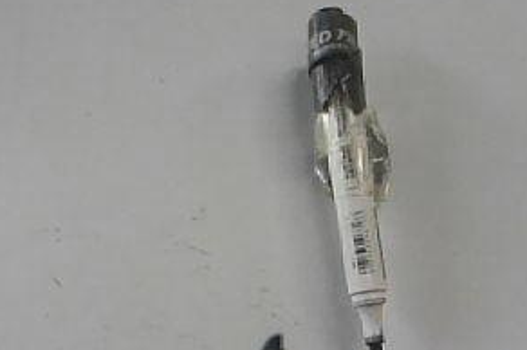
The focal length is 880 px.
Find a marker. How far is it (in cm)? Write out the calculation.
Position in the image: (351, 184)
Edge pixels: (325, 188), (386, 183)
Size in the image = sqrt((386 - 325)^2 + (188 - 183)^2) = 61 px
Actual size ≈ 2.3 cm
Depth = focal length * actual size / size in the image = 880 * 2.3 / 61 = 33.2 cm
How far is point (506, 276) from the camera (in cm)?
34.1
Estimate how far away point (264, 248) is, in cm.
35.1
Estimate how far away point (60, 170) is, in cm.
36.2
